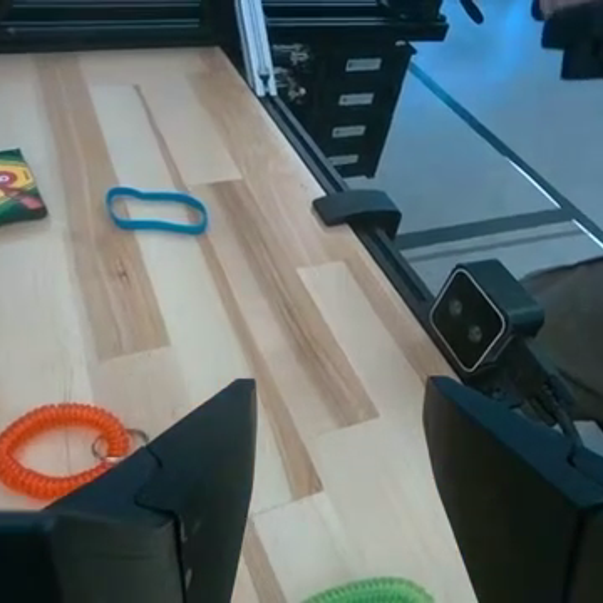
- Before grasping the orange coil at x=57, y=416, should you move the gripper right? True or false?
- false
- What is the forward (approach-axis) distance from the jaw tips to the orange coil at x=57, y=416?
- 0.116 metres
